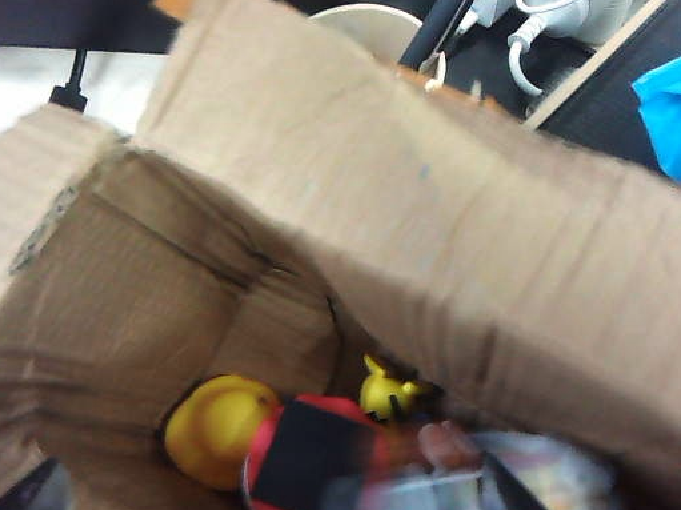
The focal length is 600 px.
Q1. How far away does the surface at (x=64, y=28) sit from the point where this was shot? (in centimeters)
A1. 32.0

Q2. In this photo, does the surface at (x=633, y=325) lie less than 32 centimeters from the point the shot was taken from? (Y/N)
A2. Y

Q3. Any idea how far the surface at (x=476, y=277) is from the surface at (x=217, y=432)? (in centimeters)
A3. 13.2

